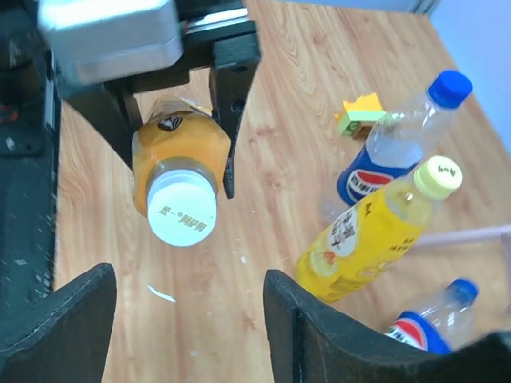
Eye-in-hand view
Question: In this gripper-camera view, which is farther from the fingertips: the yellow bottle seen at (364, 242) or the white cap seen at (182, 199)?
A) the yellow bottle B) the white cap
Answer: A) the yellow bottle

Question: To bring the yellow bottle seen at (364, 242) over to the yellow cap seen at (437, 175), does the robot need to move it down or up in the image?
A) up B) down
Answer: A) up

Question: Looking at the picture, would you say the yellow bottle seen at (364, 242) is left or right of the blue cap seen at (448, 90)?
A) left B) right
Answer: A) left

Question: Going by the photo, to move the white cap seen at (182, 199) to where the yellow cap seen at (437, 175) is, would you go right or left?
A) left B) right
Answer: B) right

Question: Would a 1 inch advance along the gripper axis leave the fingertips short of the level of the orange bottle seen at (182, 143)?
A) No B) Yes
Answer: B) Yes

